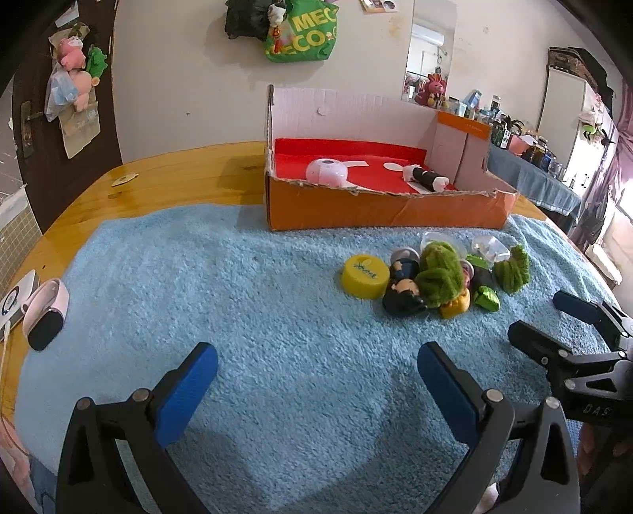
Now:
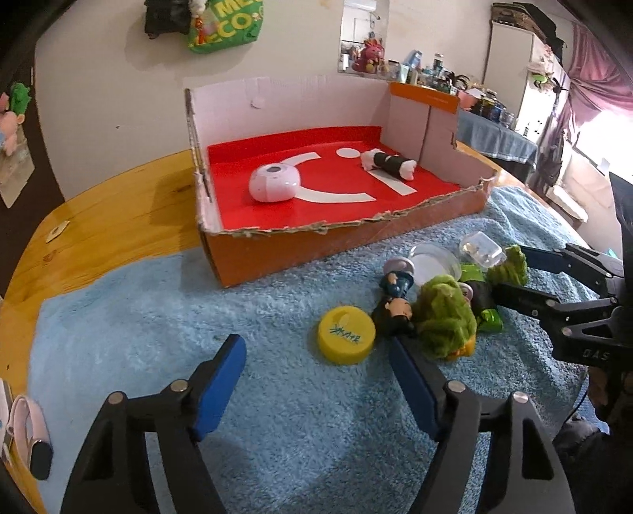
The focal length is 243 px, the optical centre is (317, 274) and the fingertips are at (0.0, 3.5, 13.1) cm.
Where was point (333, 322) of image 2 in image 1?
[357, 261]
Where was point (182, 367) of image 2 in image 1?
[221, 273]
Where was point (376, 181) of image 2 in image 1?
[411, 189]
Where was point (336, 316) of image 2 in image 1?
[360, 258]
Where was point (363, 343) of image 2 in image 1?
[378, 280]
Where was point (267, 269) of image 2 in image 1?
[308, 223]
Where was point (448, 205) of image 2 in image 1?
[465, 208]
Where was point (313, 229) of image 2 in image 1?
[348, 189]
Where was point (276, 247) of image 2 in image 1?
[318, 202]
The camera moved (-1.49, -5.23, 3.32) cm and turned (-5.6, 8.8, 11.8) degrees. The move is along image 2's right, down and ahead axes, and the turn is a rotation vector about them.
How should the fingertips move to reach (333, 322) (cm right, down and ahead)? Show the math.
Same point in image 1: (357, 261)
Lens distortion: small
Corrected for the turn = (357, 261) rotated by (5.6, -8.8, -11.8) degrees = (314, 233)
Disparity in y = 233 - 322 = -89 px
Pixels from centre = 233 - 274 = -41 px
Depth = (focal length × move down - pixels from centre × move ahead) / disparity = (243 × (-5.23) - (-41) × 3.32) / (-89) = (-1270.89 - (-136.12)) / (-89) = -1134.77 / (-89) = 12.8 cm
Right of the camera = (x - centre x) × depth / focal length = (333 - 317) × 12.8 / 243 = 0.8 cm
Down from the camera = (y - centre y) × depth / focal length = (322 - 274) × 12.8 / 243 = 2.5 cm
Offset = (right, down, depth) - fingertips = (0.8, 2.5, 12.8) - (0.0, 3.5, 13.1) = (0.8, -1.0, -0.3) cm
Would closing now pinch that exact spot? yes
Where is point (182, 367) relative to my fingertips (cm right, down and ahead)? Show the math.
Same point in image 1: (221, 273)
Lens distortion: too large to triangulate
Depth ≈ 11.4 cm
Right of the camera ≈ -7.5 cm
Down from the camera ≈ 5.3 cm
Offset = (right, down, depth) - fingertips = (-7.5, 5.3, 11.4) - (0.0, 3.5, 13.1) = (-7.5, 1.8, -1.7) cm
Would closing now pinch that exact spot? no
